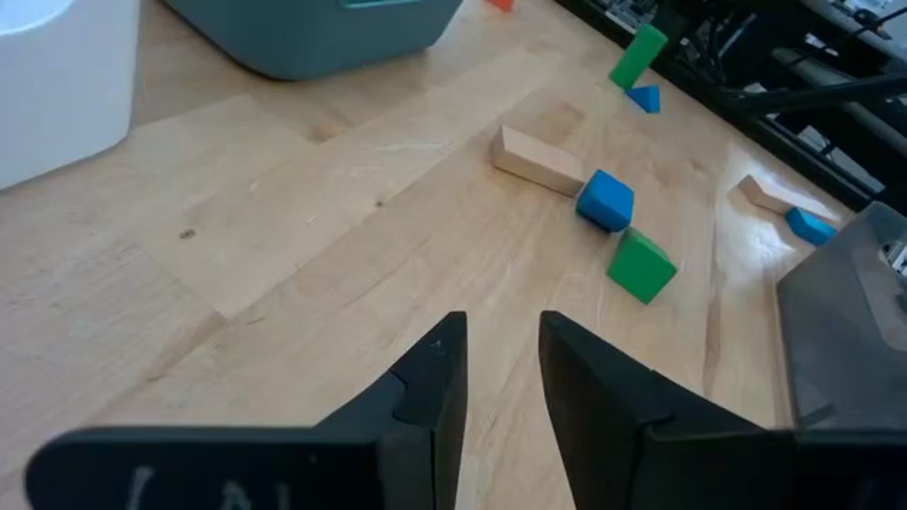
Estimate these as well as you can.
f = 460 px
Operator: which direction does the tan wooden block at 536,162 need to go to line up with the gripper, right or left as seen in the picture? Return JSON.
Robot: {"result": "left"}
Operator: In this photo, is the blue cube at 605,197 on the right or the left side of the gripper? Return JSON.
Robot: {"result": "right"}
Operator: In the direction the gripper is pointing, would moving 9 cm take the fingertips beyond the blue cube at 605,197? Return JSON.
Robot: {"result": false}
